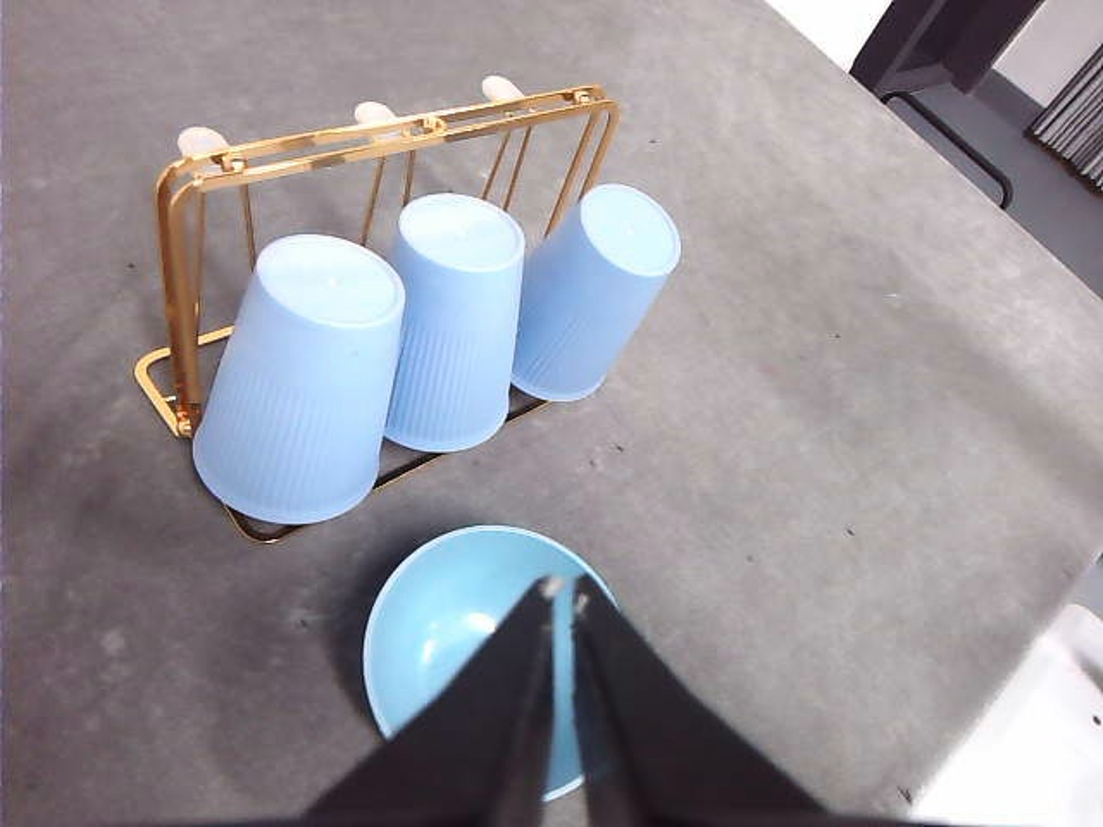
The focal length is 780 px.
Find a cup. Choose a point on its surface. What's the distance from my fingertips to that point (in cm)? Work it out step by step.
Where the fingertips would meet: pixel (570, 602), depth ≈ 12.3 cm
Cup: pixel (288, 438), depth ≈ 31.7 cm
Forward = object depth - fingertip depth = 31.7 - 12.3 = 19.4 cm
Right of the fingertips ≈ -11.3 cm
Down from the fingertips ≈ -2.0 cm
Total distance = sqrt(forward^2 + right^2 + down^2) = sqrt(19.4^2 + (-11.3)^2 + (-2.0)^2) = 22.5 cm
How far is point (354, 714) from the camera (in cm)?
35.6
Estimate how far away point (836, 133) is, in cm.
84.1
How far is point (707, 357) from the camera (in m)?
0.573
